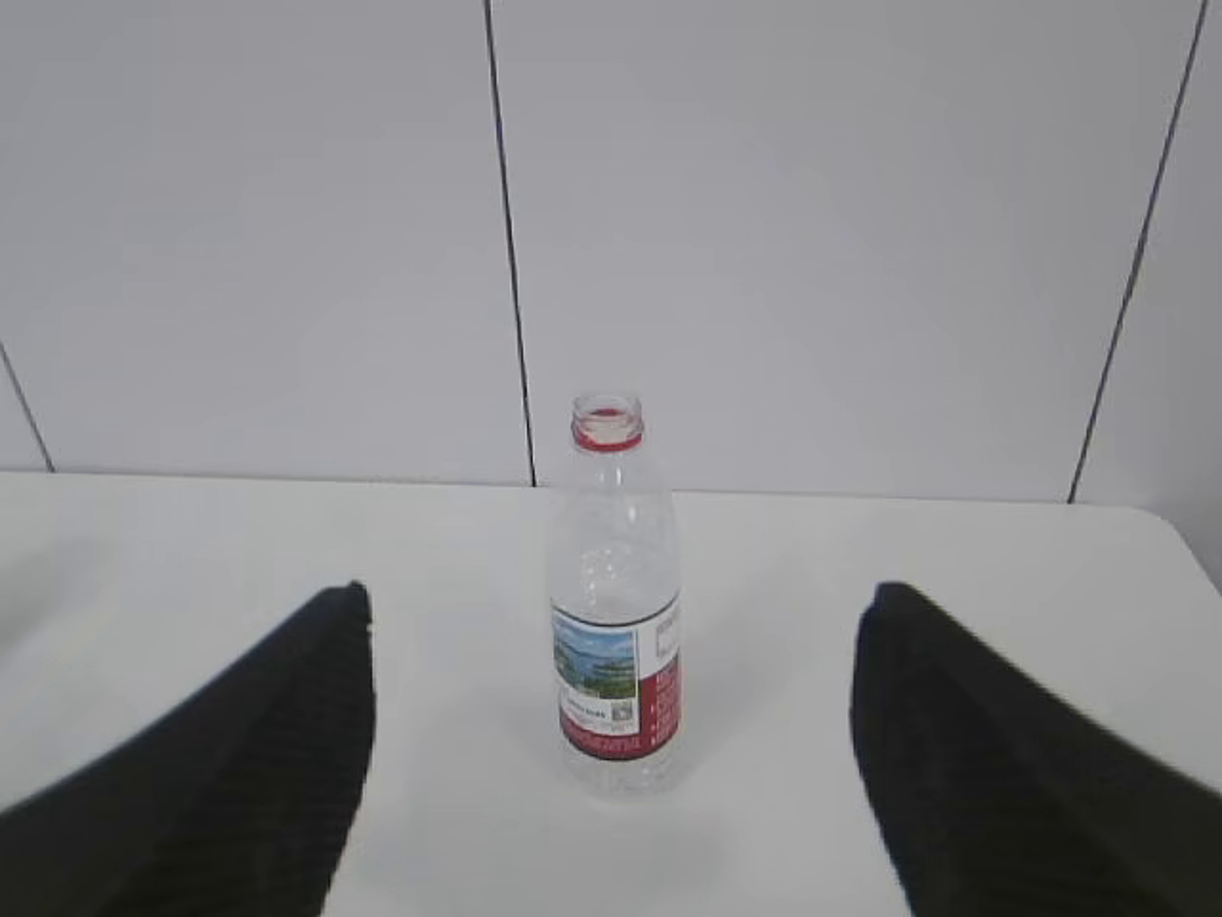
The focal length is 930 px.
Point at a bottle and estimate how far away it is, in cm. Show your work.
Pixel: (613, 545)
Opposite edges: (550, 594), (678, 594)
Apparent size = 678 − 550 = 128 px
Physical size ≈ 5.8 cm
Depth = focal length × physical size / apparent size = 930 × 5.8 / 128 = 42.1 cm
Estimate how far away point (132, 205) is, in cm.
63.1
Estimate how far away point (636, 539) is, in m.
0.41
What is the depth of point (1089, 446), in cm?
65.4
